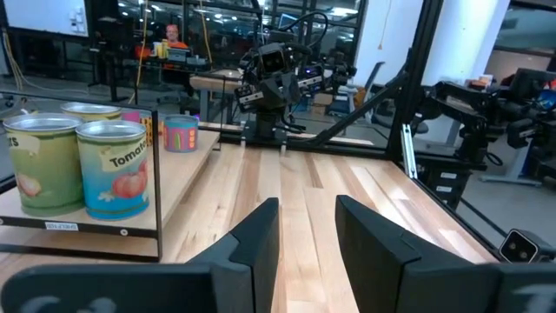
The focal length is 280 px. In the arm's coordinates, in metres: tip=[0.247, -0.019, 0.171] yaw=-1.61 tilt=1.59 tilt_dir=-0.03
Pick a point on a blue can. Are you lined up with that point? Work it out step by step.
Blue can: at (110, 139)
Spot straight below the gripper: below the image
Offset right in the image ≈ -0.180 m
Offset up in the image ≈ 0.176 m
Image right, in the arm's axes = (cos(yaw), sin(yaw)) = (cos(-1.61), sin(-1.61)) = (-0.039, -0.999)
Image up, in the arm's axes = (-sin(yaw), cos(yaw)) = (0.999, -0.039)
Move = offset right × image right + offset up × image up = -0.180 × (-0.039, -0.999) + 0.176 × (0.999, -0.039) = (0.183, 0.173) m
Target = tip + move = (0.247, -0.019) + (0.183, 0.173) = (0.430, 0.154) m
Distance to move = √(0.183² + 0.173²) = 0.252 m
Lined up (within 0.02 m)? 0.252 ≥ 0.02, so no
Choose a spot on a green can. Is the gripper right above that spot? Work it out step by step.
Green can: at (41, 133)
Spot straight below the gripper: below the image
Offset right in the image ≈ -0.247 m
Offset up in the image ≈ 0.172 m
Image right, in the arm's axes = (cos(yaw), sin(yaw)) = (cos(-1.61), sin(-1.61)) = (-0.039, -0.999)
Image up, in the arm's axes = (-sin(yaw), cos(yaw)) = (0.999, -0.039)
Move = offset right × image right + offset up × image up = -0.247 × (-0.039, -0.999) + 0.172 × (0.999, -0.039) = (0.181, 0.240) m
Target = tip + move = (0.247, -0.019) + (0.181, 0.240) = (0.428, 0.221) m
Distance to move = √(0.181² + 0.240²) = 0.301 m
Lined up (within 0.02 m)? 0.301 ≥ 0.02, so no
